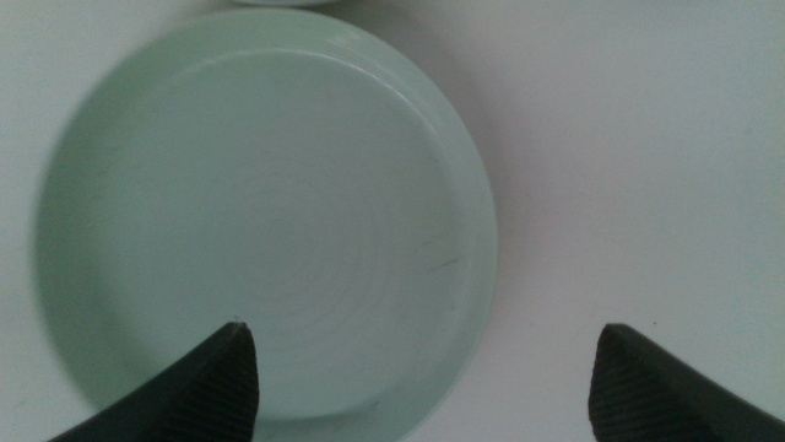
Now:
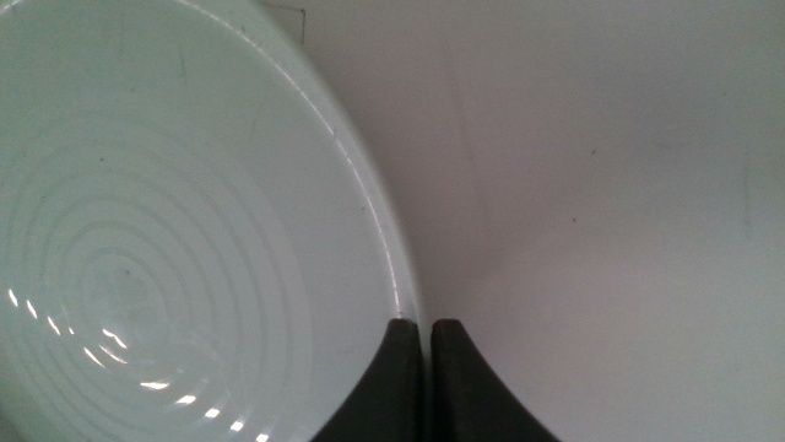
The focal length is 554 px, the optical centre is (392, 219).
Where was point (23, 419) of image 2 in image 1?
out of view
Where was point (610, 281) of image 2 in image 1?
[61, 71]
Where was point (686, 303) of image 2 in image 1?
[100, 70]
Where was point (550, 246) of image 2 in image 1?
[26, 61]
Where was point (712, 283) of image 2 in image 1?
[107, 54]
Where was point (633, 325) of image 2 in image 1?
[80, 91]
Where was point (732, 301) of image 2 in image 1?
[120, 61]
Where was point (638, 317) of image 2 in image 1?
[81, 86]
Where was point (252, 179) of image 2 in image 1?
out of view
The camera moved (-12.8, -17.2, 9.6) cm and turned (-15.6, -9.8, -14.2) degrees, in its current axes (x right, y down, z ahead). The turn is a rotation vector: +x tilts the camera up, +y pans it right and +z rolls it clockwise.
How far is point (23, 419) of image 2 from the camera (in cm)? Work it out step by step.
Match in image 1: out of view, so can't triangulate
Estimated depth ~ 17.7 cm
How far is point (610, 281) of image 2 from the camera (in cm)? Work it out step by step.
Match in image 1: (61, 71)
Lens distortion: small
With the camera's turn undone = (61, 71) rotated by (15.6, 9.8, 14.2) degrees = (210, -160)
Parallax in y = -160 - 281 = -441 px
Pixels from centre = -160 - 219 = -379 px
Depth = (focal length * move down - pixels from centre * move ahead) / parallax = (554 * (-17.2) - (-379) * 9.6) / (-441) = (-9528.8 - (-3638.4)) / (-441) = -5890.4 / (-441) = 13.4 cm
